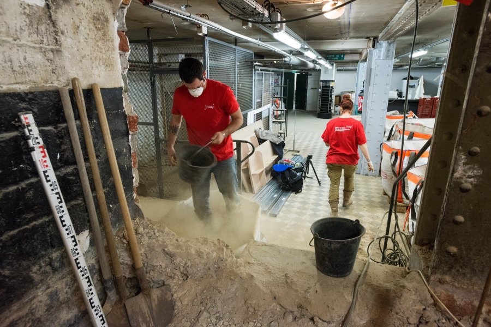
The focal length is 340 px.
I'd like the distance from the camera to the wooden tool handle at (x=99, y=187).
approx. 1.54 m
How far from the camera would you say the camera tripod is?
approx. 4.75 m
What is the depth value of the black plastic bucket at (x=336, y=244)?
approx. 1.64 m
